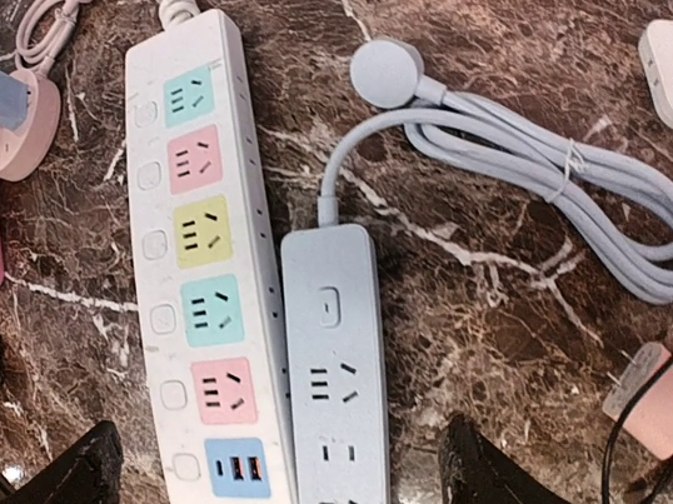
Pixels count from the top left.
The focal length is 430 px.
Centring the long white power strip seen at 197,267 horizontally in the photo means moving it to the right.
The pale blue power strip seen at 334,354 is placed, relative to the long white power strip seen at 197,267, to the right in this shot.
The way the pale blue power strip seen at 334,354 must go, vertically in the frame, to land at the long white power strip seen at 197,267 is up.
